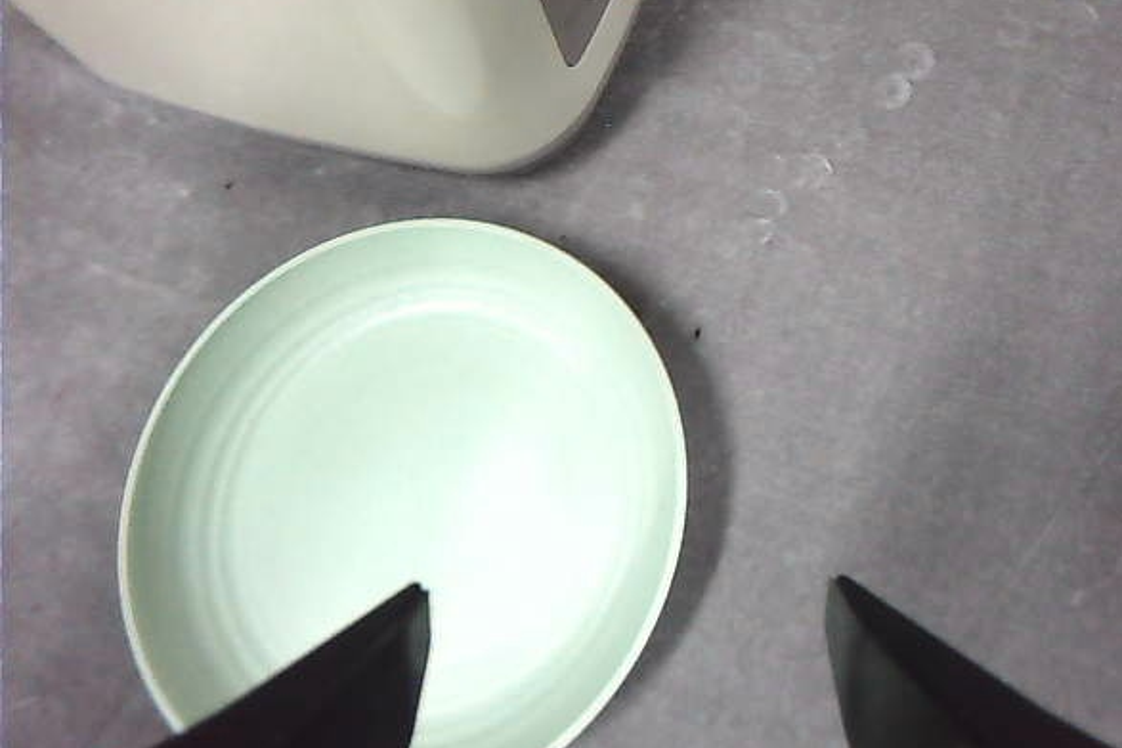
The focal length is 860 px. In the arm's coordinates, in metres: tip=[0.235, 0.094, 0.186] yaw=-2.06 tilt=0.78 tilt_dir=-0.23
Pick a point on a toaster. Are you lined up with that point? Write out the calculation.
Toaster: pixel (455, 58)
Where the gripper would land if lowered straight down: (754, 685)
Gap right in the image ≈ -0.073 m
Gap up in the image ≈ 0.176 m
Image right, in the arm's axes = (cos(yaw), sin(yaw)) = (cos(-2.06), sin(-2.06)) = (-0.470, -0.883)
Image up, in the arm's axes = (-sin(yaw), cos(yaw)) = (0.883, -0.470)
Move = gap right × image right + gap up × image up = -0.073 × (-0.470, -0.883) + 0.176 × (0.883, -0.470) = (0.190, -0.018) m
New position = tip + move = (0.235, 0.094) + (0.190, -0.018) = (0.425, 0.076) m
Distance to move = √(0.190² + (-0.018)²) = 0.191 m
Lined up (within 0.02 m)? 0.191 ≥ 0.02, so no
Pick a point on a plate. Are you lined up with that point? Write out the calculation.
Plate: pixel (431, 404)
Where the gripper would land if lowered straight down: (754, 685)
Gap right in the image ≈ -0.113 m
Gap up in the image ≈ 0.098 m
Image right, in the arm's axes = (cos(yaw), sin(yaw)) = (cos(-2.06), sin(-2.06)) = (-0.470, -0.883)
Image up, in the arm's axes = (-sin(yaw), cos(yaw)) = (0.883, -0.470)
Move = gap right × image right + gap up × image up = -0.113 × (-0.470, -0.883) + 0.098 × (0.883, -0.470) = (0.140, 0.054) m
New position = tip + move = (0.235, 0.094) + (0.140, 0.054) = (0.375, 0.148) m
Distance to move = √(0.140² + 0.054²) = 0.150 m
Lined up (within 0.02 m)? 0.150 ≥ 0.02, so no
